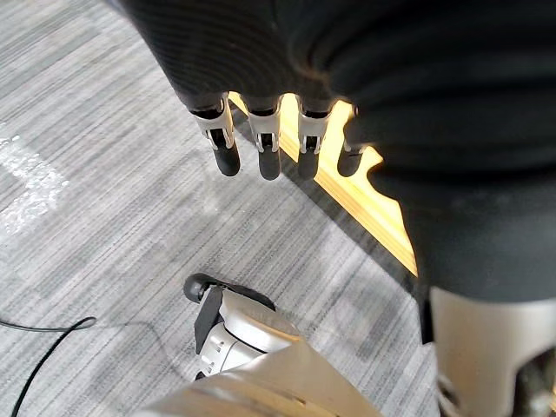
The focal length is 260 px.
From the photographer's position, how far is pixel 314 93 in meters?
0.09

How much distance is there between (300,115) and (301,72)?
0.235 feet

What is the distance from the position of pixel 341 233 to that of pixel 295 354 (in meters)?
0.39

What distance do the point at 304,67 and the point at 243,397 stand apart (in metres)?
0.16

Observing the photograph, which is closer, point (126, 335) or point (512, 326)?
point (512, 326)

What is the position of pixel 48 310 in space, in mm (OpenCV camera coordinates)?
(-437, 174, 485)

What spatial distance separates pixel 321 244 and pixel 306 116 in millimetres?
465

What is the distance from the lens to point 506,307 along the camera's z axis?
1.94 inches

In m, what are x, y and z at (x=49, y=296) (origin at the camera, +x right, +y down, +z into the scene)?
(-0.439, 0.150, 0.491)

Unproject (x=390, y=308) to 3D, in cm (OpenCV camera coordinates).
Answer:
(23.0, 20.2, 57.6)

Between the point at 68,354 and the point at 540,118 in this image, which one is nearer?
the point at 540,118

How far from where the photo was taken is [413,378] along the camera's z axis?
55.4 centimetres

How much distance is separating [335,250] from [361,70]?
21.66 inches

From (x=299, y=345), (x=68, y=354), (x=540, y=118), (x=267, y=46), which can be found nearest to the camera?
(x=540, y=118)

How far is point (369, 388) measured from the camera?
532mm

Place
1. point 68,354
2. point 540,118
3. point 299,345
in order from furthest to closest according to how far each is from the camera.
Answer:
point 68,354
point 299,345
point 540,118

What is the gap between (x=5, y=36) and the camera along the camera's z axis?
0.58m

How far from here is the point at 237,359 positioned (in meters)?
0.26

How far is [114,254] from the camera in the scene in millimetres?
523

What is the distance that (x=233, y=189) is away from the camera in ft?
1.90

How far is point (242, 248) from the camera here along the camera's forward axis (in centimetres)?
55.5

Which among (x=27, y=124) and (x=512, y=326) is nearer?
(x=512, y=326)

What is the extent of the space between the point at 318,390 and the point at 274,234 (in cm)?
39.3
